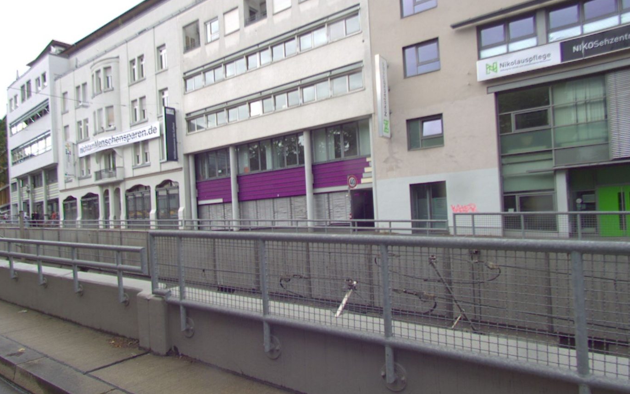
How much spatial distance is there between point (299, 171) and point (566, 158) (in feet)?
46.1

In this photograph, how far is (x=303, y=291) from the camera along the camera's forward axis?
43.2 ft

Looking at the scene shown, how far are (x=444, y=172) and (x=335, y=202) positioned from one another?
6.76 m

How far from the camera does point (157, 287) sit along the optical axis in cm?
1721

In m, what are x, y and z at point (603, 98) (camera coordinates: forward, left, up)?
(20.10, -11.62, 3.85)

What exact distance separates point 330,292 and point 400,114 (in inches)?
545

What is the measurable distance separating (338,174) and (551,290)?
17.9m

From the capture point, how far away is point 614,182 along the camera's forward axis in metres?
20.9

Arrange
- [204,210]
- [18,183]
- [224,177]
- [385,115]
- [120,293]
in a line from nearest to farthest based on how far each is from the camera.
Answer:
[120,293]
[385,115]
[204,210]
[224,177]
[18,183]

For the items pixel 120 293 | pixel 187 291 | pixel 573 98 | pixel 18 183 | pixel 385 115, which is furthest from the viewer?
pixel 18 183

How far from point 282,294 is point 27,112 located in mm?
50417

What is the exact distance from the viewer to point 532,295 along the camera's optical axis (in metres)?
9.83

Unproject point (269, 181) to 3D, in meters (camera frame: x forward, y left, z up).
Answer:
(29.94, 3.02, 0.97)

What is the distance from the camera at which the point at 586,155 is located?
798 inches

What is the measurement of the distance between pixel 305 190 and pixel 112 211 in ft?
68.0

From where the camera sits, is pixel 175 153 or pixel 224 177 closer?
pixel 175 153

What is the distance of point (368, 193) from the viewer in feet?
100

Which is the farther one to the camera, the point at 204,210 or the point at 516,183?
the point at 204,210

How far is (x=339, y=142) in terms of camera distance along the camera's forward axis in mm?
32700

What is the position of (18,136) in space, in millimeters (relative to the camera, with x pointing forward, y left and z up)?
(52609, 36323, 7252)

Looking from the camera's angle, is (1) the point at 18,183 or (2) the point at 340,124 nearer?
(2) the point at 340,124

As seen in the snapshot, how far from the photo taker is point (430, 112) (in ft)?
76.4

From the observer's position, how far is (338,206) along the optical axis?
89.0ft
